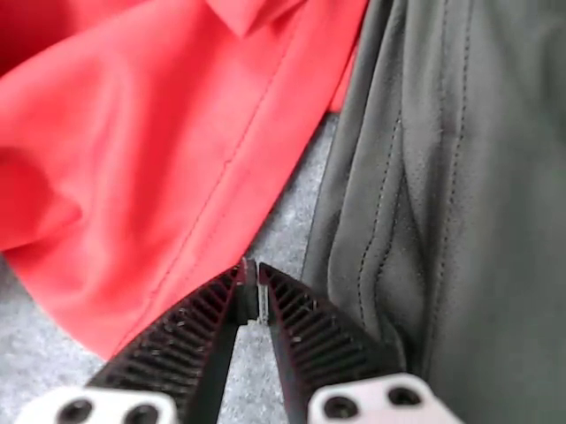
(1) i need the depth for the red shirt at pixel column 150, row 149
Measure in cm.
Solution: 10.6
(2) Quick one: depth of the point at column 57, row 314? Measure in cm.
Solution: 12.6
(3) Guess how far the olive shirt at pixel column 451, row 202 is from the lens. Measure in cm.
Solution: 11.9
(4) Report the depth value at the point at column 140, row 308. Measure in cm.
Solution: 12.4
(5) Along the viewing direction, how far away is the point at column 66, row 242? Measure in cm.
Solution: 12.5
